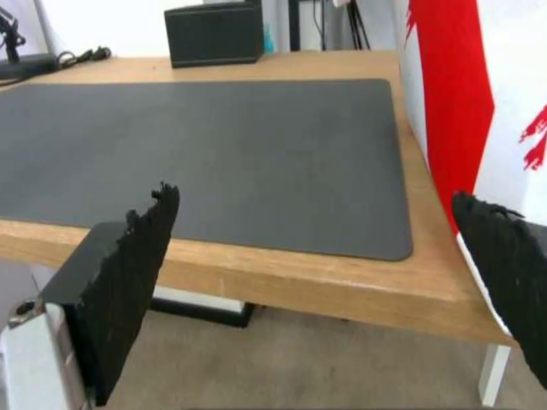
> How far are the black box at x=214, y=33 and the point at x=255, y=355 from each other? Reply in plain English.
I get 80.6 cm.
